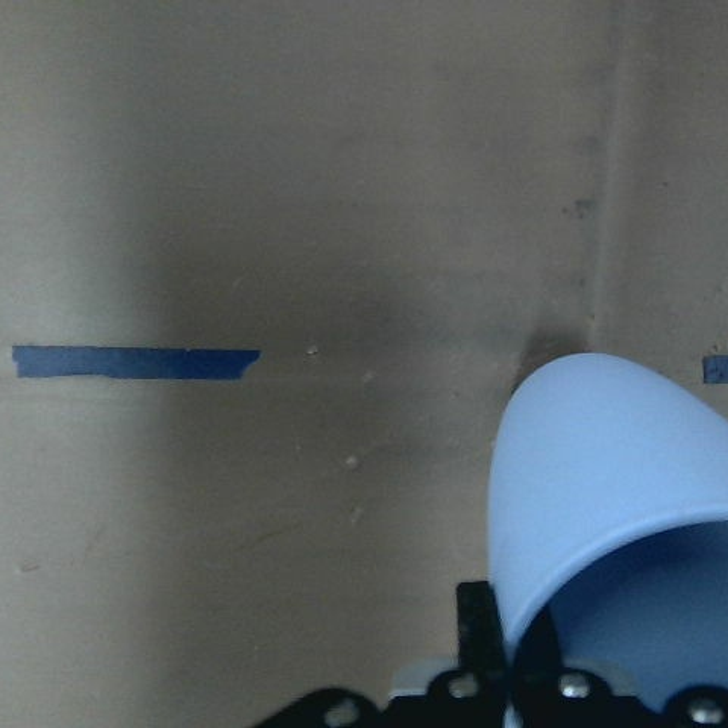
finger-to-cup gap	6.3 centimeters
